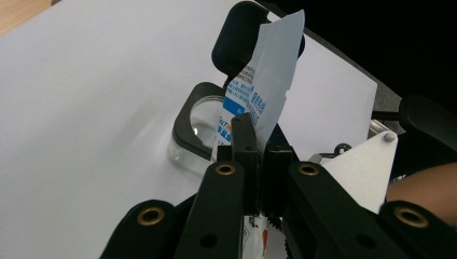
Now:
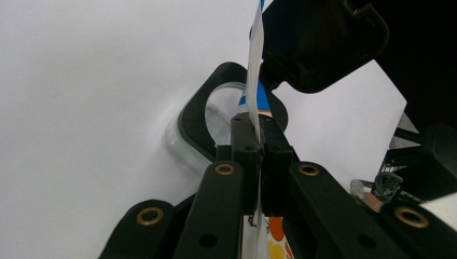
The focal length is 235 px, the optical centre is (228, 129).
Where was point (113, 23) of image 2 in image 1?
[111, 76]
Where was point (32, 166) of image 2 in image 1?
[69, 195]
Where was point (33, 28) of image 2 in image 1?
[55, 93]
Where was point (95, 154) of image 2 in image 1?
[115, 178]
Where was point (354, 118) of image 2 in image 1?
[329, 107]
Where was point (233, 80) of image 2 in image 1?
[207, 95]
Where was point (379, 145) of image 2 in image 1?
[360, 126]
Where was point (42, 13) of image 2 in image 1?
[59, 81]
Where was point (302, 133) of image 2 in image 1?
[284, 129]
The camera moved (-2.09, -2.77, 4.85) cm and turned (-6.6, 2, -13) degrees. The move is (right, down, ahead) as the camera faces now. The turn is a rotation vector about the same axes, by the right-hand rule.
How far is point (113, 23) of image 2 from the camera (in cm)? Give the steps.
Match in image 1: (111, 76)
Lens distortion: small
Corrected for the turn = (111, 76) rotated by (6.6, -2, 13) degrees = (115, 18)
Disparity in y = 18 - 23 = -5 px, too small to triangulate
Depth by eye ≈ 23.1 cm
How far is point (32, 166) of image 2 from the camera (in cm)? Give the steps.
Match in image 1: (69, 195)
Lens distortion: small
Corrected for the turn = (69, 195) rotated by (6.6, -2, 13) degrees = (52, 130)
Disparity in y = 130 - 166 = -36 px
Pixels from centre = 130 - 129 = 1 px
Depth = (focal length · move down - pixels from centre · move ahead) / disparity = (235 · (-2.77) - 1 · 4.85) / (-36) = (-650.95 - 4.85) / (-36) = -655.8 / (-36) = 18.2 cm
